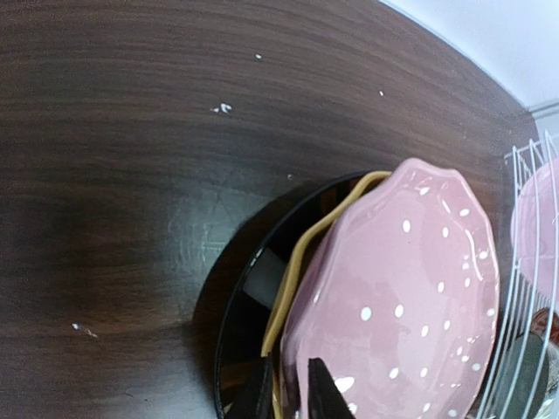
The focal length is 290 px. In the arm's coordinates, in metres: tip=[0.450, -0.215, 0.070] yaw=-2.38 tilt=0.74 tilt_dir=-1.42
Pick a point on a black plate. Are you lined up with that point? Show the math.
Black plate: at (245, 319)
Where the gripper would land if it went straight down: (290, 370)
Gap right in the picture ≈ -0.004 m
Gap up in the picture ≈ 0.013 m
Picture right, in the arm's axes = (cos(yaw), sin(yaw)) = (cos(-2.38), sin(-2.38)) = (-0.724, -0.690)
Picture up, in the arm's axes = (-sin(yaw), cos(yaw)) = (0.690, -0.724)
Move = gap right * picture right + gap up * picture up = -0.004 * (-0.724, -0.690) + 0.013 * (0.690, -0.724) = (0.012, -0.007) m
Target = tip + move = (0.450, -0.215) + (0.012, -0.007) = (0.462, -0.222) m
Length of the move = sqrt(0.012^2 + (-0.007)^2) = 0.014 m
Lined up (within 0.02 m)? 0.014 < 0.02, so yes
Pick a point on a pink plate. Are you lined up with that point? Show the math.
Pink plate: at (525, 218)
Where the gripper would land if it went straight down: (290, 370)
Gap right in the picture ≈ 0.351 m
Gap up in the picture ≈ 0.085 m
Picture right, in the arm's axes = (cos(yaw), sin(yaw)) = (cos(-2.38), sin(-2.38)) = (-0.724, -0.690)
Picture up, in the arm's axes = (-sin(yaw), cos(yaw)) = (0.690, -0.724)
Move = gap right * picture right + gap up * picture up = 0.351 * (-0.724, -0.690) + 0.085 * (0.690, -0.724) = (-0.195, -0.304) m
Target = tip + move = (0.450, -0.215) + (-0.195, -0.304) = (0.255, -0.519) m
Length of the move = sqrt((-0.195)^2 + (-0.304)^2) = 0.361 m
Lined up (within 0.02 m)? 0.361 >= 0.02, so no
